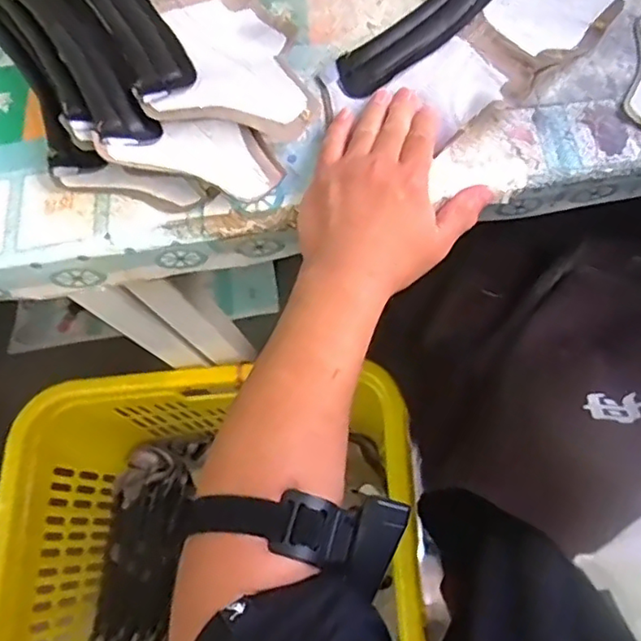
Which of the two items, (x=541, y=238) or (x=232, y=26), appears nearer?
(x=232, y=26)

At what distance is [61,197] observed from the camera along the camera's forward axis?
500 millimetres

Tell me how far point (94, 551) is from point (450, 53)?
0.87m

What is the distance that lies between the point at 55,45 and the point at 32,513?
0.60 metres

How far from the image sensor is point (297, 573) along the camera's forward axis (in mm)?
364

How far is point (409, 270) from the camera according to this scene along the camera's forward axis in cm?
42.3

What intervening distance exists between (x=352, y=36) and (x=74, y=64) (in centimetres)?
23.2

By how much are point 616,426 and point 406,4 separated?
0.41 m

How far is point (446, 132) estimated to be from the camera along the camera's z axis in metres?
0.46

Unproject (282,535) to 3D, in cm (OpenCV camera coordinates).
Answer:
(-1.9, 12.2, 36.5)

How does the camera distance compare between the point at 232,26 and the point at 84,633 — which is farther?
the point at 84,633

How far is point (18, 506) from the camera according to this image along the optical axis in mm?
824

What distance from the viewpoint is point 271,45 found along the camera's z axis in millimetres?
488

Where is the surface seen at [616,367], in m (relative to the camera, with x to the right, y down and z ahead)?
(0.208, 0.032, 0.401)

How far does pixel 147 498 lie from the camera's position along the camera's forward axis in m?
1.03

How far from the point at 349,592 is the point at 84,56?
1.445 feet

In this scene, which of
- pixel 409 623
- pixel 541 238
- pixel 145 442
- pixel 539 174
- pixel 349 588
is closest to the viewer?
pixel 349 588

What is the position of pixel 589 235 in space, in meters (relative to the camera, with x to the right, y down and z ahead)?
(0.304, -0.097, 0.637)

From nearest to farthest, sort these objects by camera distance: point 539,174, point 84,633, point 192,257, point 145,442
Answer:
1. point 539,174
2. point 192,257
3. point 84,633
4. point 145,442

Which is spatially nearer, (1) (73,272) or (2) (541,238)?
(1) (73,272)

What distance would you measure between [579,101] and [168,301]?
440mm

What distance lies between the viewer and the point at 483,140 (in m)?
0.46

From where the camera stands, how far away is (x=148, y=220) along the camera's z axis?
48.3cm
